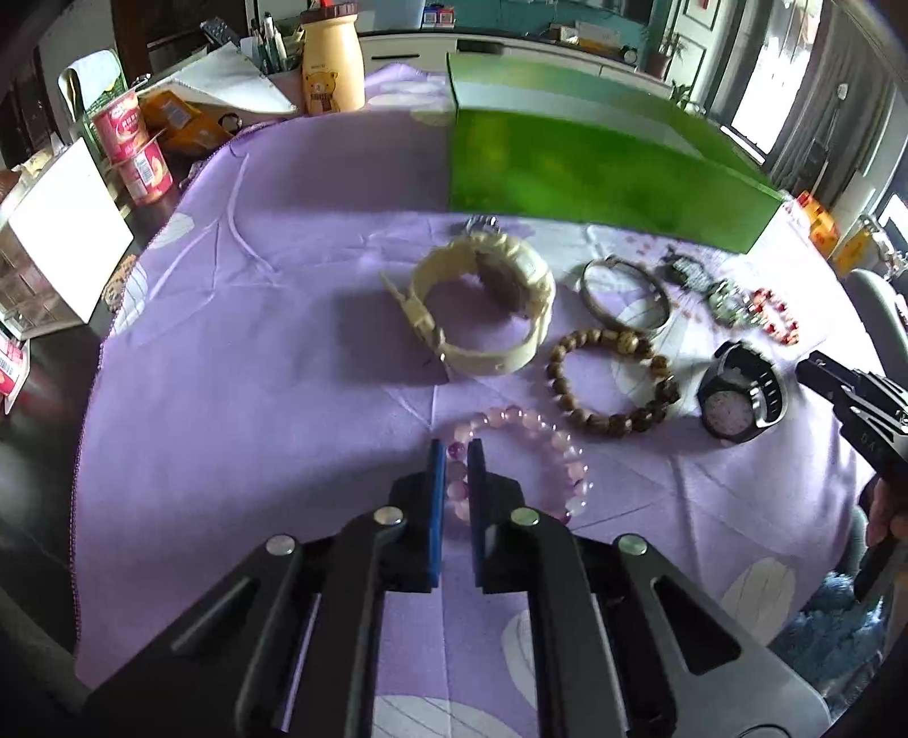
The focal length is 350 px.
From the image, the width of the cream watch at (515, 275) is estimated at 6.0cm.
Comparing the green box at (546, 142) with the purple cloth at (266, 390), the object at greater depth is the green box.
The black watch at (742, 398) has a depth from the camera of 12.1cm.
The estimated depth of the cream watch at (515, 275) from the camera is 13.7cm.
